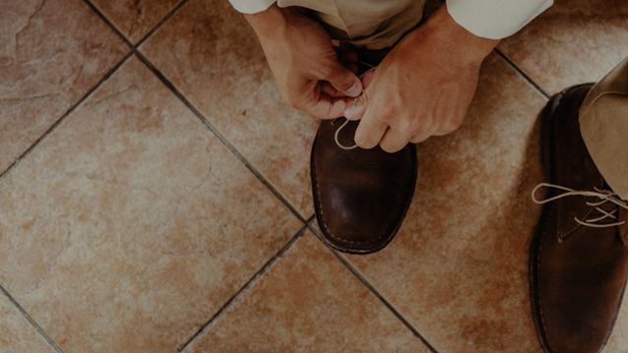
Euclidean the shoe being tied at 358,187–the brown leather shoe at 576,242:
24 centimetres.
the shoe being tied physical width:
11 centimetres.
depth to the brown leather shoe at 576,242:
97 centimetres.
